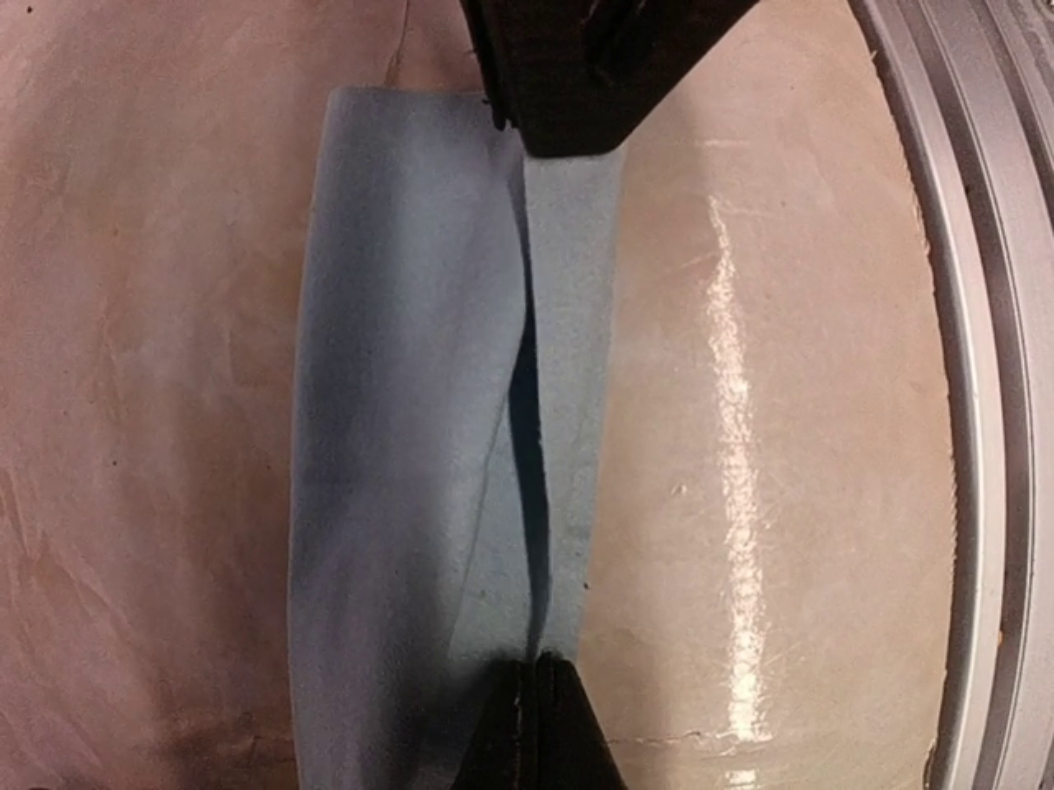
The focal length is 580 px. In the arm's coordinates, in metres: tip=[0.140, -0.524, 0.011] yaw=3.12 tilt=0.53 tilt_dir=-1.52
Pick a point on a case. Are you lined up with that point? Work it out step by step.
Case: pixel (412, 428)
Spot straight below the gripper: (536, 678)
Gap right in the picture ≈ -0.020 m
Gap up in the picture ≈ 0.046 m
Picture right, in the arm's axes = (cos(yaw), sin(yaw)) = (cos(3.12), sin(3.12)) = (-1.000, 0.022)
Picture up, in the arm's axes = (-sin(yaw), cos(yaw)) = (-0.022, -1.000)
Move = gap right · picture right + gap up · picture up = -0.020 · (-1.000, 0.022) + 0.046 · (-0.022, -1.000) = (0.019, -0.046) m
Goal = tip + move = (0.140, -0.524) + (0.019, -0.046) = (0.159, -0.570) m
Length of the move = √(0.019² + (-0.046)²) = 0.050 m
Lined up (within 0.02 m)? 0.050 ≥ 0.02, so no
